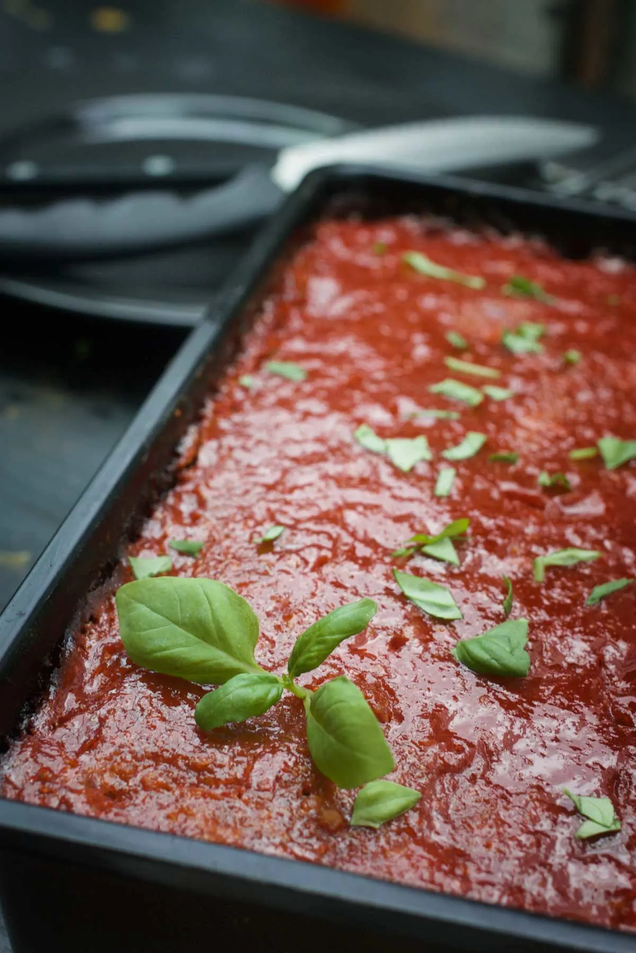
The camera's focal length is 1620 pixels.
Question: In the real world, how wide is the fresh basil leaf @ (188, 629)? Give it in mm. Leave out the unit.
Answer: 26

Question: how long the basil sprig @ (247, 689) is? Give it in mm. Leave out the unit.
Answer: 82

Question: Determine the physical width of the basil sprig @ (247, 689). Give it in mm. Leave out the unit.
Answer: 51

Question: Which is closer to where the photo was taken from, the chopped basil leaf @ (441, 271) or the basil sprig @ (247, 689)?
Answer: basil sprig

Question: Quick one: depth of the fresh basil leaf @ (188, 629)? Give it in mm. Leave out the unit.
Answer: 417

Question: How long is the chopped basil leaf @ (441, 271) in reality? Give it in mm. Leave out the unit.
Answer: 34

